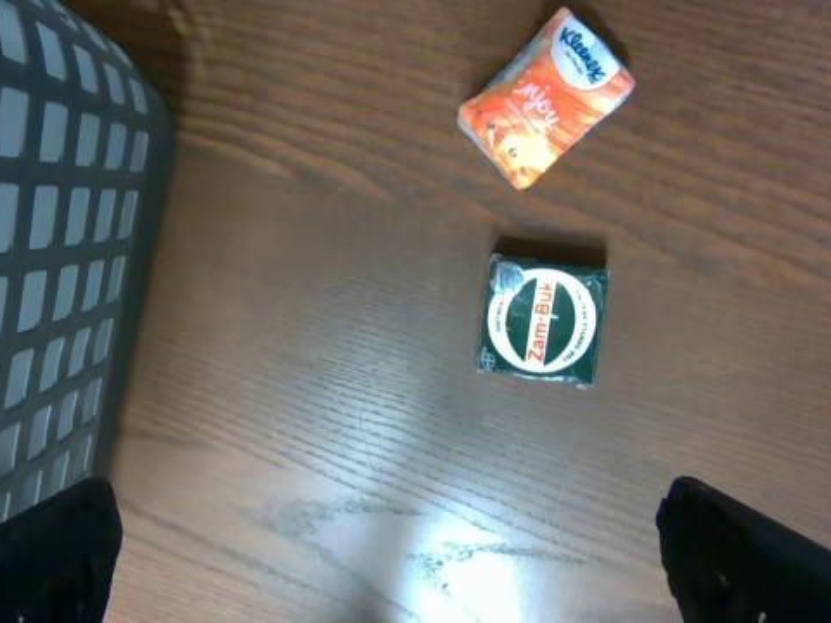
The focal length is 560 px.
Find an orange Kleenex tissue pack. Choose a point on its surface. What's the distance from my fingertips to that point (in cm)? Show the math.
Where the fingertips would meet: pixel (378, 510), depth ≈ 9.5 cm
Orange Kleenex tissue pack: pixel (561, 87), depth ≈ 27.0 cm
Ahead = object depth − fingertip depth = 27.0 − 9.5 = 17.5 cm
Right of the fingertips ≈ 8.7 cm
Down from the fingertips ≈ -14.2 cm
Straight-line distance = √(ahead² + right² + down²) = √(17.5² + 8.7² + (-14.2)²) = 24.2 cm
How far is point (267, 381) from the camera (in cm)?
35.5
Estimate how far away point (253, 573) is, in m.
0.377
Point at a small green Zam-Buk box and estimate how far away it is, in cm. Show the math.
Position in the image: (546, 300)
Edge pixels: (485, 312), (601, 329)
Apparent span = √((601 − 485)² + (329 − 312)²) = 117 px
Actual span ≈ 6.0 cm
Depth = focal length × actual span ÷ apparent span = 560 × 6.0 ÷ 117 = 28.7 cm
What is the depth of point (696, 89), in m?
0.289
